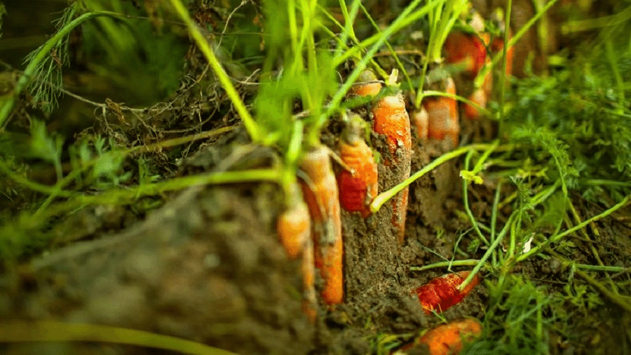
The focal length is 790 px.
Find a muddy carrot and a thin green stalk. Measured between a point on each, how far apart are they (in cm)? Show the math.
Muddy carrot: pixel (397, 150), depth ≈ 63.8 cm
Thin green stalk: pixel (421, 173), depth ≈ 64.6 cm
Difference across the image ≈ 2.7 cm
Depth difference = 64.6 - 63.8 = 0.8 cm
Distance = sqrt(difference across the image^2 + depth difference^2) = sqrt(2.7^2 + 0.8^2) = 2.8 cm
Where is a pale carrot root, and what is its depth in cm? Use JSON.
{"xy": [324, 222], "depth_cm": 56.5}
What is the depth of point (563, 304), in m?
0.60
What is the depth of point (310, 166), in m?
0.55
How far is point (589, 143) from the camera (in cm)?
73.1
